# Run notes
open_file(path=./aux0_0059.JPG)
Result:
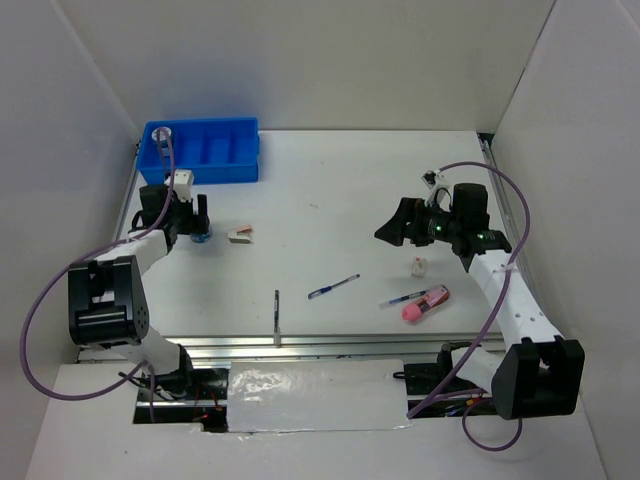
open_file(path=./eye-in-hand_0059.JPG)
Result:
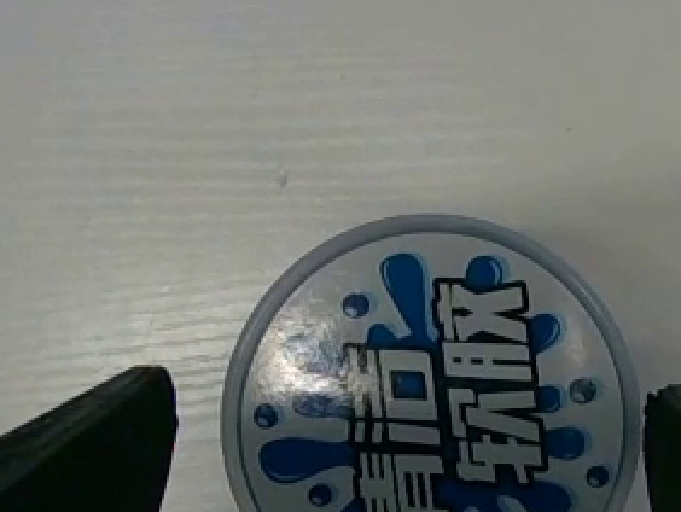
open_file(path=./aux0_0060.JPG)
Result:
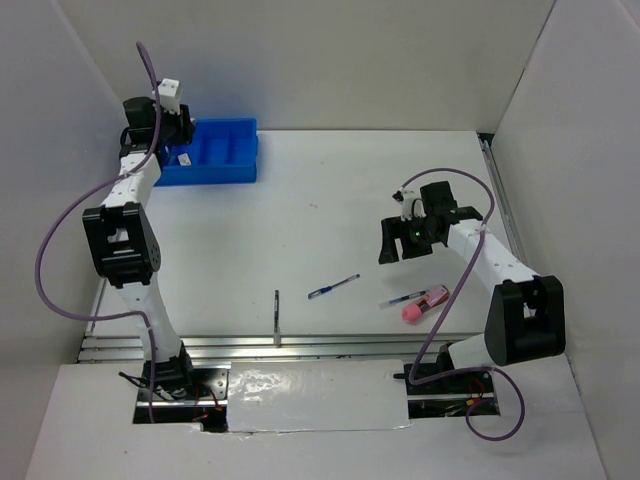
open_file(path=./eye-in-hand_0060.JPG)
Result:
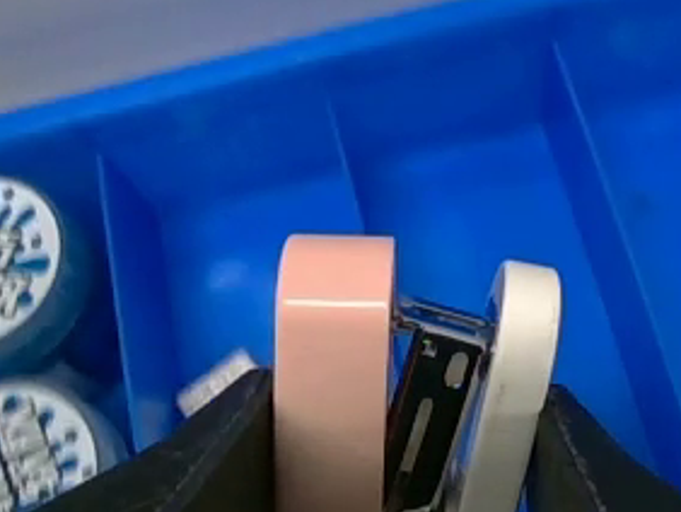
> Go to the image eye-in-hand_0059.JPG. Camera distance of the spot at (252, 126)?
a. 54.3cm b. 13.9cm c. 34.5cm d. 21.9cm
d
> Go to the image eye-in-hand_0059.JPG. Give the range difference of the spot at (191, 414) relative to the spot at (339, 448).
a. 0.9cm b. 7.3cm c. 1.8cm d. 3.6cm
b
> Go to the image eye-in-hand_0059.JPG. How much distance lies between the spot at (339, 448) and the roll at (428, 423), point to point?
1.4cm
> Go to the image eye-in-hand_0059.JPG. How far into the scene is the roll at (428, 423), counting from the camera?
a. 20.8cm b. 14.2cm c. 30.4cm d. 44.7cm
b
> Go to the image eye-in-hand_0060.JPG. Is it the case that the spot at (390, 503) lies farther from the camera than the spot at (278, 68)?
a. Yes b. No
b
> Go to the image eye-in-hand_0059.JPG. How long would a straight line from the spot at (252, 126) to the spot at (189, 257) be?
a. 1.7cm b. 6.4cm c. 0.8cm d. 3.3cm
d
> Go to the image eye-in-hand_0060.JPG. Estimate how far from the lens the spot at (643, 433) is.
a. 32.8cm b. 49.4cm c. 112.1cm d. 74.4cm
a
